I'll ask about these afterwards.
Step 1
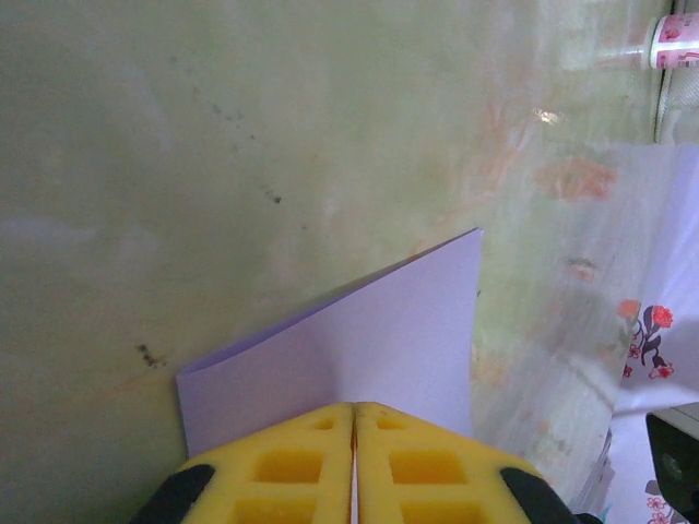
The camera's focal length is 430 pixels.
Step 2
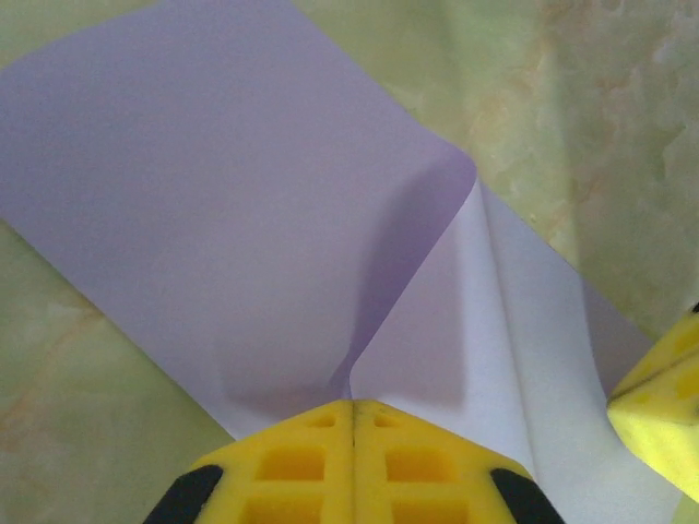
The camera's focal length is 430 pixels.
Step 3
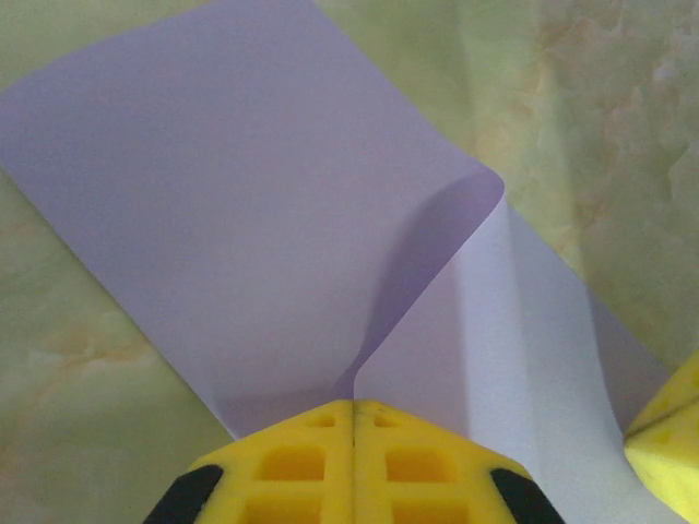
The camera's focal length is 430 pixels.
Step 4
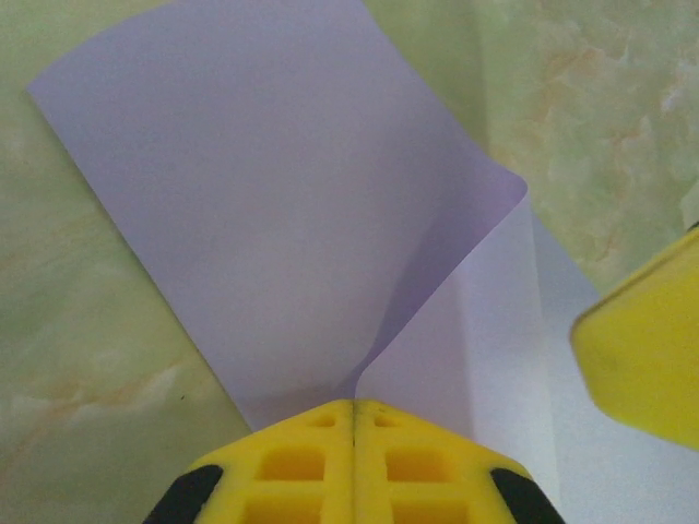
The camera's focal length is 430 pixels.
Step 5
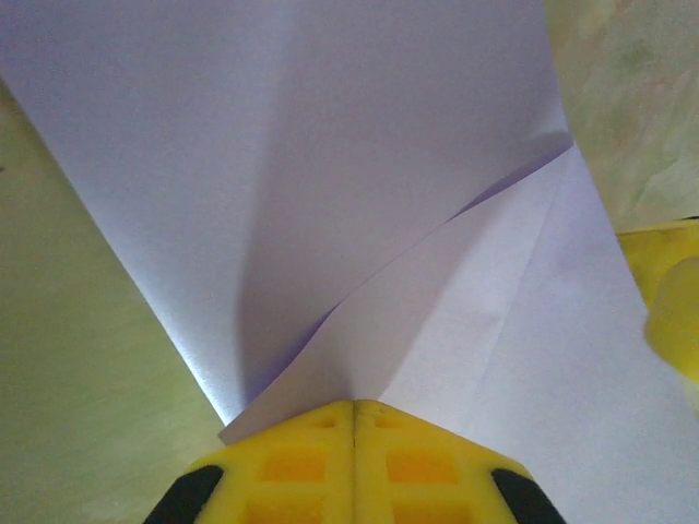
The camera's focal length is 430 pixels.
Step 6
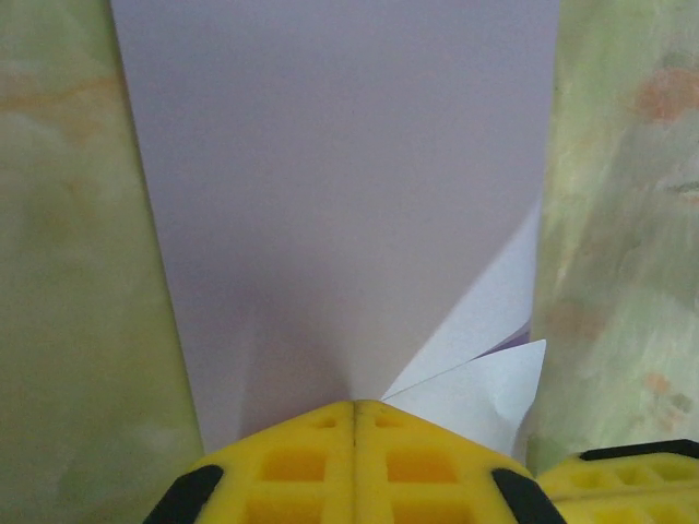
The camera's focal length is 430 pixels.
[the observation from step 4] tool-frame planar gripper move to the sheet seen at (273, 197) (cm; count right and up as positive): (-2.1, 3.3)
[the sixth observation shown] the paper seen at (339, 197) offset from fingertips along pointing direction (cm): 1.1
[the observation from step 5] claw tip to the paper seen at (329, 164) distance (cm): 5.1
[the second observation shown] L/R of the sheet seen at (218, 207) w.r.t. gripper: left
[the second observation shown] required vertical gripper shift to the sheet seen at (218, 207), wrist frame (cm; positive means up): 3.0
